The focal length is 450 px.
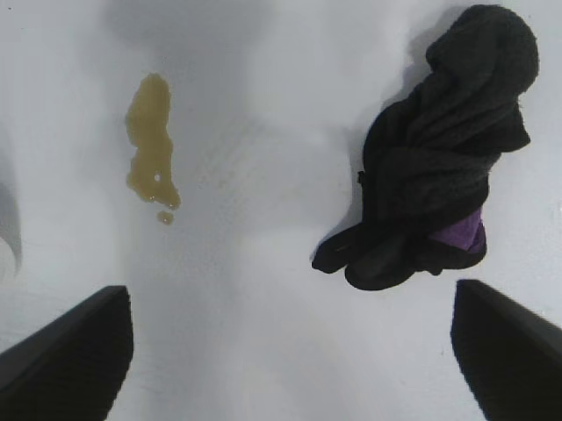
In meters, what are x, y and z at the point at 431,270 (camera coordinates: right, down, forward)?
(0.068, 0.032, 0.209)

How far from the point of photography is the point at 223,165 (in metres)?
0.269

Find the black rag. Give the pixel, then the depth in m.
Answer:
(438, 157), 0.198 m

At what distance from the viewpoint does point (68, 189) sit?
0.303 m

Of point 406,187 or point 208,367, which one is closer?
point 406,187

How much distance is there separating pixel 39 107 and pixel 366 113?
0.706 ft

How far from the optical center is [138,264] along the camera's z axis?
29.4cm

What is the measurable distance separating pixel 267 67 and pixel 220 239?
105 millimetres

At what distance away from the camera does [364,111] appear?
24.0 cm

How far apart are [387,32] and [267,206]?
0.114m

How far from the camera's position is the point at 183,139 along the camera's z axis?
10.80 inches

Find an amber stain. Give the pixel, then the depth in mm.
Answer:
(152, 145), 281 mm

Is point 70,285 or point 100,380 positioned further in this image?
point 70,285

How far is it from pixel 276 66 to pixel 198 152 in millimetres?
69

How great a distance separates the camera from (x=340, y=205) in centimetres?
25.0

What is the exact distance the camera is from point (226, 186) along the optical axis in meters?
0.270

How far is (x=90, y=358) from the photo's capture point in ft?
0.331

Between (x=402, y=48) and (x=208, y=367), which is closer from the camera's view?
(x=402, y=48)

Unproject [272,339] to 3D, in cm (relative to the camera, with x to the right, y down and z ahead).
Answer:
(-0.7, 8.4, 27.2)
